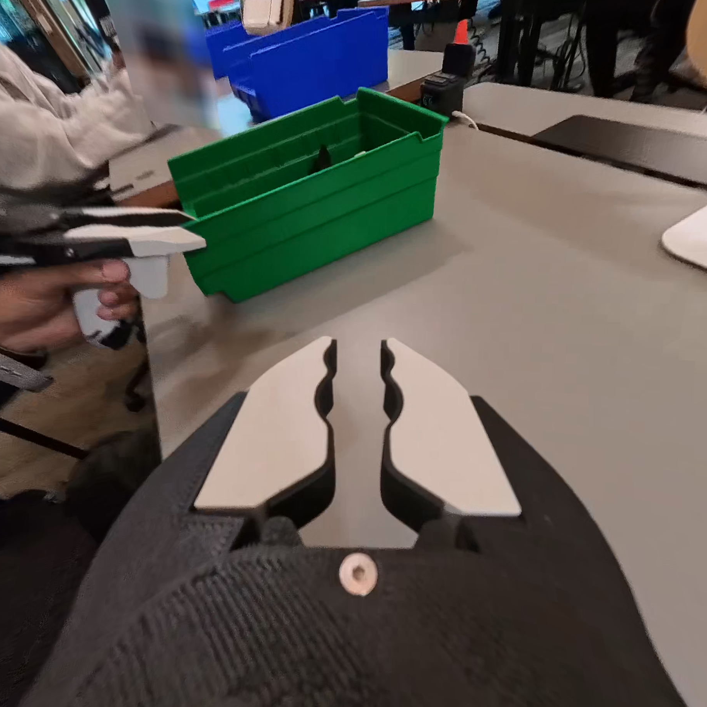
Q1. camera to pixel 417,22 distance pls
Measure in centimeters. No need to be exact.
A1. 205

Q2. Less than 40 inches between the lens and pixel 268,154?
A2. Yep

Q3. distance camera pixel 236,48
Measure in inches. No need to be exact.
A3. 26

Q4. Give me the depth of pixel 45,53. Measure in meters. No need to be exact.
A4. 3.07

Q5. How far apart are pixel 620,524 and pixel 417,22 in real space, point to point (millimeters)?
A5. 2943

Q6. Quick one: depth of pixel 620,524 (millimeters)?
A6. 169

